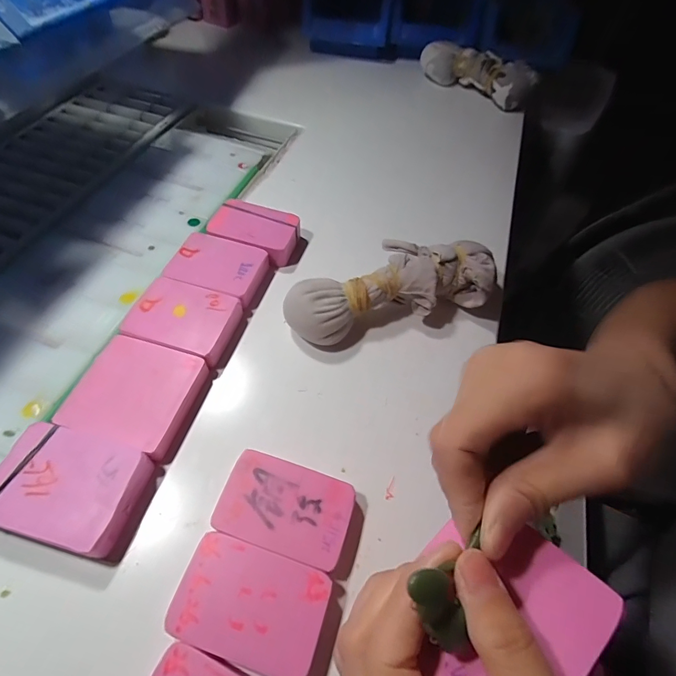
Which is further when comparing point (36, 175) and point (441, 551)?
point (36, 175)

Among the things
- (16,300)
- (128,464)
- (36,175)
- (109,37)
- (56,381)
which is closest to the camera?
(128,464)

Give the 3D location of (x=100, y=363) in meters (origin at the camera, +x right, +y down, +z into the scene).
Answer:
(-0.156, 0.017, 0.257)

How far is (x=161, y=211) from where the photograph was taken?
0.354 metres

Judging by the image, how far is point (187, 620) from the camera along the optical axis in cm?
18.3

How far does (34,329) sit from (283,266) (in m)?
0.186

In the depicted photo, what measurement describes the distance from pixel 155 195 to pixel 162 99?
0.205 m

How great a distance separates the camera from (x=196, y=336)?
10.72 inches

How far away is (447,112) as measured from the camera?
60.0cm

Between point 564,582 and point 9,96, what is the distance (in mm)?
409

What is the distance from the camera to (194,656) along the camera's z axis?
176 millimetres

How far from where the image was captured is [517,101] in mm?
497

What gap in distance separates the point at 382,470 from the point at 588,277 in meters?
0.709

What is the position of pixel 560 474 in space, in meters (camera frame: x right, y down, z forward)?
(0.078, 0.048, 0.138)

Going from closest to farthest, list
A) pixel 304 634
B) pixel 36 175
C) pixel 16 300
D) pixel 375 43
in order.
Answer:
1. pixel 304 634
2. pixel 16 300
3. pixel 36 175
4. pixel 375 43

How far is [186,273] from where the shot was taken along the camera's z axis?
301 millimetres

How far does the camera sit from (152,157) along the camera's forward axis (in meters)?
0.404

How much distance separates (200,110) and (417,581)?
543 mm

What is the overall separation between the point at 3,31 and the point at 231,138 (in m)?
0.273

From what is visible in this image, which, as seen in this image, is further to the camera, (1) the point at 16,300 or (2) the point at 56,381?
(1) the point at 16,300

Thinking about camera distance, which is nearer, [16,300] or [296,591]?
[296,591]

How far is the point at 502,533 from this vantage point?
13.5cm

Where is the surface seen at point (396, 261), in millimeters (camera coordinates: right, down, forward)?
(44, -57, 291)
